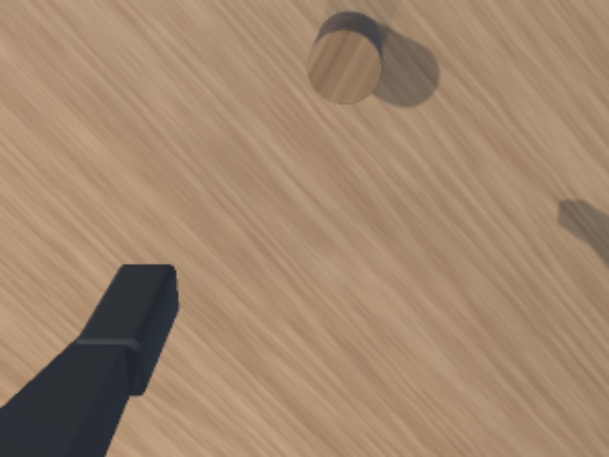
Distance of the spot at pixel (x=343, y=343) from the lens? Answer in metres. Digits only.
0.392
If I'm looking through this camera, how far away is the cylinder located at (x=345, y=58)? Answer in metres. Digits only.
0.292
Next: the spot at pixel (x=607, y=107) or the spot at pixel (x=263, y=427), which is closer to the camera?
spot at pixel (x=607, y=107)
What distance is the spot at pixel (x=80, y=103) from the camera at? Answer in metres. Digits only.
0.360
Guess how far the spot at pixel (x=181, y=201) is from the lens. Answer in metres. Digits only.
0.373
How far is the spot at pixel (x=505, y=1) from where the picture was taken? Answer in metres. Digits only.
0.327
